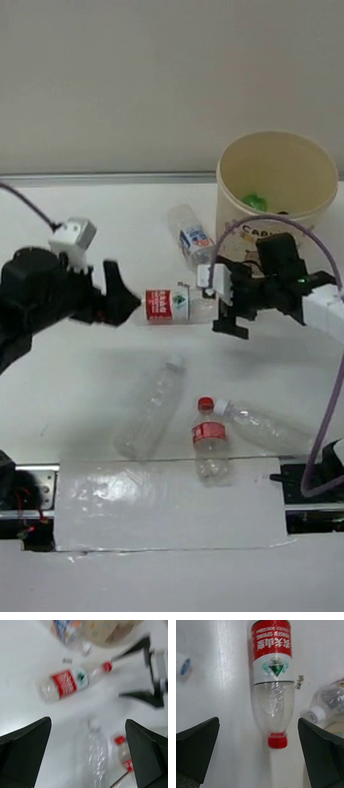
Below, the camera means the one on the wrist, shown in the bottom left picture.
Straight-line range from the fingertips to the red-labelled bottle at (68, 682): 0.213 m.
